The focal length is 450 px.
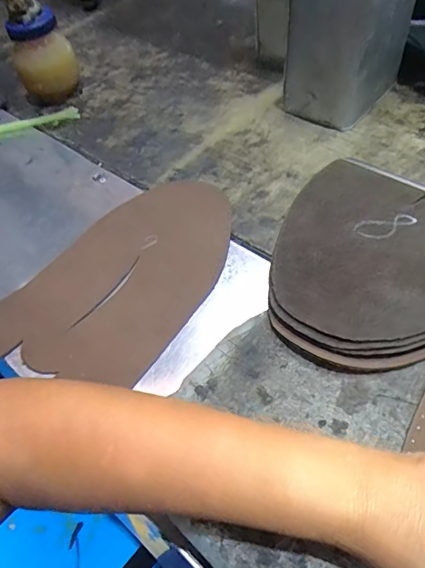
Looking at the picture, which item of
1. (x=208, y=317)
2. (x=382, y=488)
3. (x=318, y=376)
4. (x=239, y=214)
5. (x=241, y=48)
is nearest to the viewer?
(x=382, y=488)

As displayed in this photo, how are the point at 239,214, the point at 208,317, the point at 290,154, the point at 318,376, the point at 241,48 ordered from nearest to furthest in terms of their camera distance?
1. the point at 318,376
2. the point at 208,317
3. the point at 239,214
4. the point at 290,154
5. the point at 241,48

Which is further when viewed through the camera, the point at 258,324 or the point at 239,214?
the point at 239,214

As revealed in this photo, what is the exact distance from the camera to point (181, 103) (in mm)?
670

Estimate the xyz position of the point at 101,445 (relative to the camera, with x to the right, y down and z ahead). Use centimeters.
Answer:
(-5.1, 7.4, 20.7)

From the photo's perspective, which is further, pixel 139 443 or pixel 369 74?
pixel 369 74

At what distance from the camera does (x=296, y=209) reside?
0.360 m

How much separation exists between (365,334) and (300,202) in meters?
0.124

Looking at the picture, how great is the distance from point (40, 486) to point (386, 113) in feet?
1.992

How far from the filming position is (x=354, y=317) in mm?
300

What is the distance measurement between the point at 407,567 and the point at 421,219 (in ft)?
0.779

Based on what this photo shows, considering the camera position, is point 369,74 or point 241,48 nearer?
point 369,74

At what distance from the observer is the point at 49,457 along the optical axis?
8.07 inches

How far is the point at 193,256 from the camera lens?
1.565 ft

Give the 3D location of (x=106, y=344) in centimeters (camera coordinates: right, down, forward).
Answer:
(-9.9, 5.6, 41.8)

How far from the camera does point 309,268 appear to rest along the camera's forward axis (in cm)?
32.8

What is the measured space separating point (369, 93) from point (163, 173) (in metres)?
0.290

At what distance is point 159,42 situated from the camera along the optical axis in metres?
0.792

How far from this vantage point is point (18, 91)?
0.737 m

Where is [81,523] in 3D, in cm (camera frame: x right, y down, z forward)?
(-30.5, 55.7, 104.6)

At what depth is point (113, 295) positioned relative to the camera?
17.95 inches

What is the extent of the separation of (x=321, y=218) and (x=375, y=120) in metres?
0.333

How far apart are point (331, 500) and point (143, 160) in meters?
0.487
